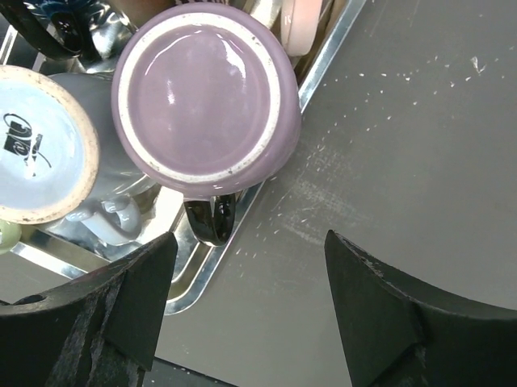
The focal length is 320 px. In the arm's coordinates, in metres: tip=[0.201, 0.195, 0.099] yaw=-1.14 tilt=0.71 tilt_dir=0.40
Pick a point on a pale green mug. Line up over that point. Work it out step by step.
Pale green mug: pixel (10, 230)
Where the gripper would land: (249, 203)
Gap right in the picture: about -0.166 m
Gap up in the picture: about -0.016 m
Picture right, in the arm's axes = (cos(yaw), sin(yaw)) = (cos(-1.14), sin(-1.14)) = (0.418, -0.909)
Picture up, in the arm's axes = (-sin(yaw), cos(yaw)) = (0.909, 0.418)
Move = gap right * picture right + gap up * picture up = -0.166 * (0.418, -0.909) + (-0.016) * (0.909, 0.418) = (-0.084, 0.144) m
Target = tip + move = (0.201, 0.195) + (-0.084, 0.144) = (0.117, 0.339) m
Distance to move = sqrt((-0.084)^2 + 0.144^2) = 0.167 m
Lined up before the move (within 0.02 m)? 0.167 >= 0.02, so no
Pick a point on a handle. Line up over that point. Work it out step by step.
Handle: pixel (212, 225)
Where the gripper would land: (249, 203)
Gap right in the picture: about -0.021 m
Gap up in the picture: about 0.001 m
Picture right, in the arm's axes = (cos(yaw), sin(yaw)) = (cos(-1.14), sin(-1.14)) = (0.418, -0.909)
Picture up, in the arm's axes = (-sin(yaw), cos(yaw)) = (0.909, 0.418)
Move = gap right * picture right + gap up * picture up = -0.021 * (0.418, -0.909) + 0.001 * (0.909, 0.418) = (-0.008, 0.020) m
Target = tip + move = (0.201, 0.195) + (-0.008, 0.020) = (0.193, 0.215) m
Distance to move = sqrt((-0.008)^2 + 0.020^2) = 0.022 m
Lined up before the move (within 0.02 m)? 0.022 >= 0.02, so no
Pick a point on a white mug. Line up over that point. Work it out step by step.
White mug: pixel (67, 167)
Where the gripper would land: (249, 203)
Gap right in the picture: about -0.080 m
Gap up in the picture: about 0.034 m
Picture right, in the arm's axes = (cos(yaw), sin(yaw)) = (cos(-1.14), sin(-1.14)) = (0.418, -0.909)
Picture up, in the arm's axes = (-sin(yaw), cos(yaw)) = (0.909, 0.418)
Move = gap right * picture right + gap up * picture up = -0.080 * (0.418, -0.909) + 0.034 * (0.909, 0.418) = (-0.003, 0.087) m
Target = tip + move = (0.201, 0.195) + (-0.003, 0.087) = (0.198, 0.282) m
Distance to move = sqrt((-0.003)^2 + 0.087^2) = 0.087 m
Lined up before the move (within 0.02 m)? 0.087 >= 0.02, so no
